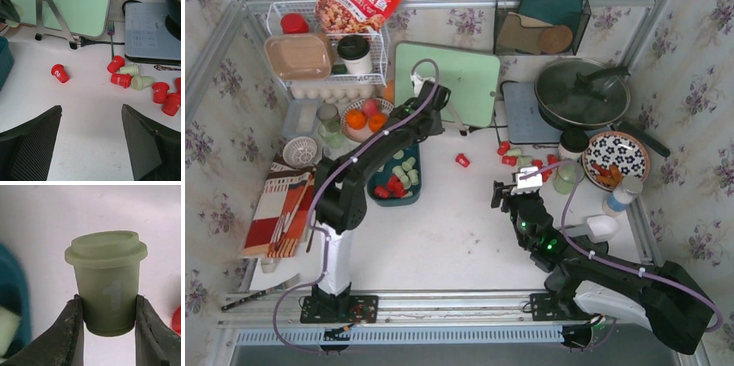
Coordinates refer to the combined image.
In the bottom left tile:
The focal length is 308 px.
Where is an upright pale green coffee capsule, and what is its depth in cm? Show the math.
Location: (106, 279)
Opposite edges: (99, 232), (131, 329)
Apparent size = √((131 - 99)² + (329 - 232)²) = 102 px
Real size ≈ 4.2 cm
Distance = focal length · real size / apparent size = 308 · 4.2 / 102 = 12.7 cm
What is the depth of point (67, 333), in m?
0.098
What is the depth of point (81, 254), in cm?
11.9
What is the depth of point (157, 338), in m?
0.092
